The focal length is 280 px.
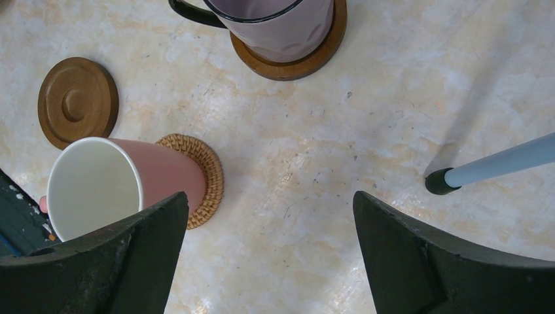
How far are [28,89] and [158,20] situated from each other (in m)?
0.202

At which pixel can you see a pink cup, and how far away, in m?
(124, 180), 0.241 m

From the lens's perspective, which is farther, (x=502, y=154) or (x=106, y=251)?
(x=502, y=154)

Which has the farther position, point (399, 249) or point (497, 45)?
point (497, 45)

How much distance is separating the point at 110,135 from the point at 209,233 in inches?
6.37

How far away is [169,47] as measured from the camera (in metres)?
0.301

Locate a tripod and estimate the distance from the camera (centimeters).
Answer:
(497, 163), 16.0 centimeters

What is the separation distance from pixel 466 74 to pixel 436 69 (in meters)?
0.024

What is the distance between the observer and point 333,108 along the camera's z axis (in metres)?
0.256

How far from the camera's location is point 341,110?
254 millimetres

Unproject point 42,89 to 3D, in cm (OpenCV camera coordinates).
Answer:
(-28.0, -8.3, 33.3)

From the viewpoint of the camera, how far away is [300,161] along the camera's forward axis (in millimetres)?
264

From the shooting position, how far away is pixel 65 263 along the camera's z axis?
2.41 inches

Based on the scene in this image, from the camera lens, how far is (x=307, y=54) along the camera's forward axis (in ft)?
0.810

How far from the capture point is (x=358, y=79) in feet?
0.821

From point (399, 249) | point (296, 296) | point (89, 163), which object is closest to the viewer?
point (399, 249)

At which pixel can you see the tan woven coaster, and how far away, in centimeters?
(208, 177), 28.1 centimeters

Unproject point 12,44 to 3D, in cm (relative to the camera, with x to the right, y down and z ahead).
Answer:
(-34.2, -14.7, 36.1)

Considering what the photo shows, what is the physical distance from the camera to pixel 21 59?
35.8 centimetres

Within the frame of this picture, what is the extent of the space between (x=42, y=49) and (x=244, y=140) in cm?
29.5
